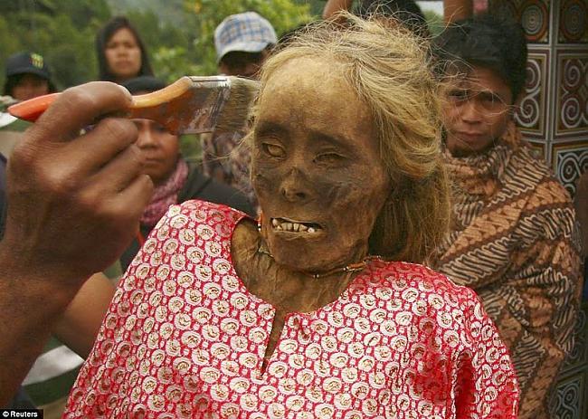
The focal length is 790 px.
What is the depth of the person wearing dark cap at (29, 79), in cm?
455.9
